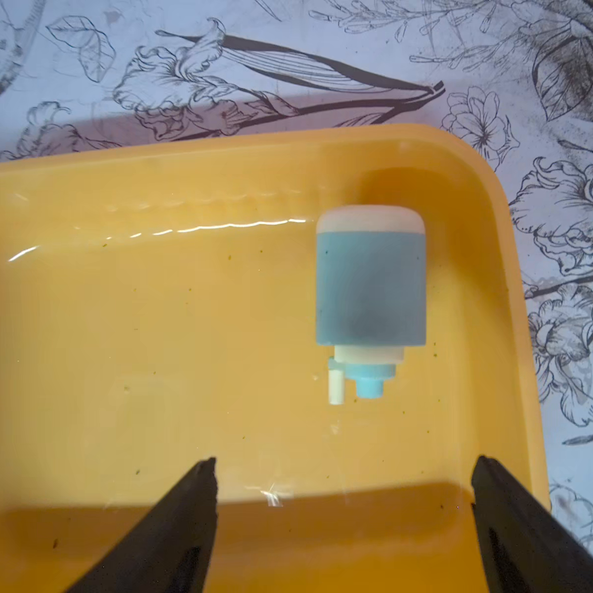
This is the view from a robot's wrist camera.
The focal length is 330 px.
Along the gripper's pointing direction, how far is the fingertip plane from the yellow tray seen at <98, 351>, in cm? It's 13.2cm.
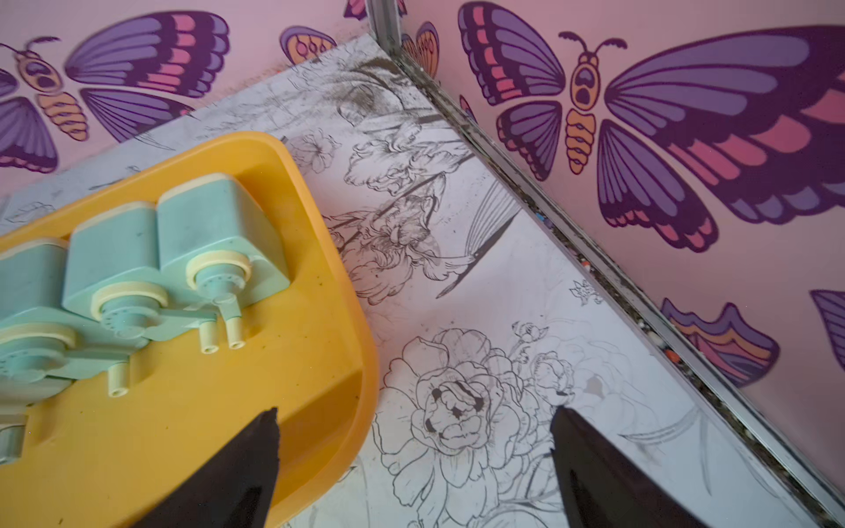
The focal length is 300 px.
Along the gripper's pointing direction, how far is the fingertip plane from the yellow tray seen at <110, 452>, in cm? It's 6.8cm.
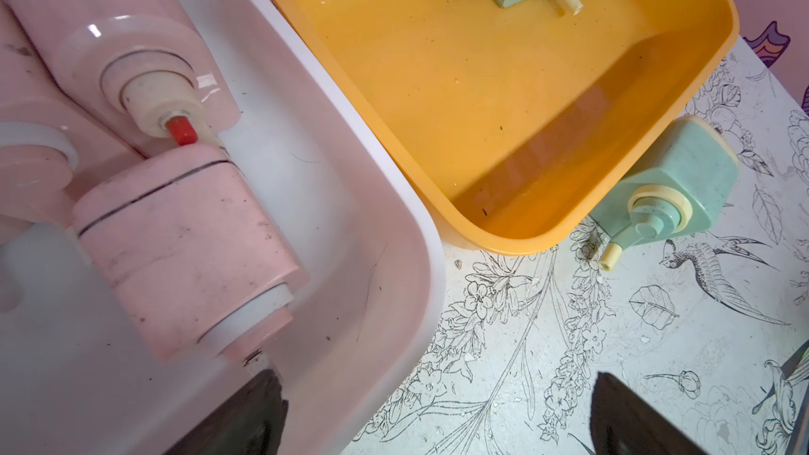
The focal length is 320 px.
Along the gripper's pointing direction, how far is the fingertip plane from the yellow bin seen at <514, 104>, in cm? It's 21.6cm.
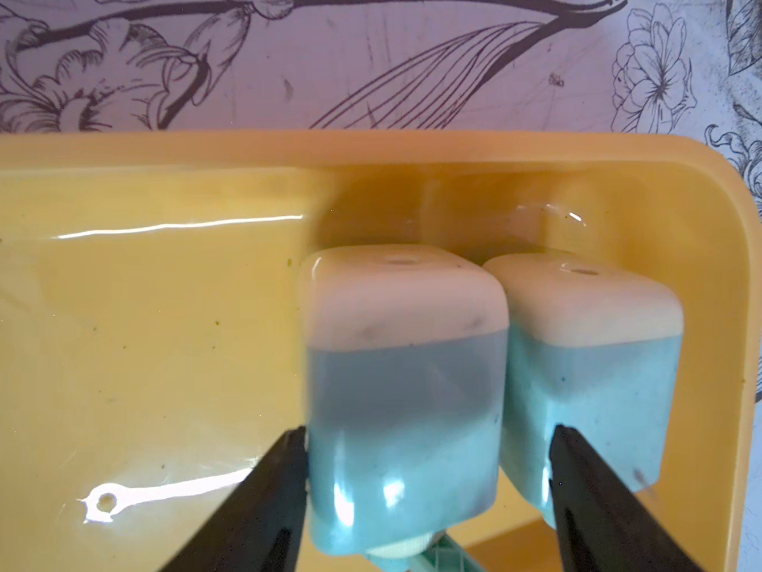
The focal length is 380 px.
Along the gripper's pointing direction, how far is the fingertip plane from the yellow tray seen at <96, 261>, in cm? It's 5.9cm.
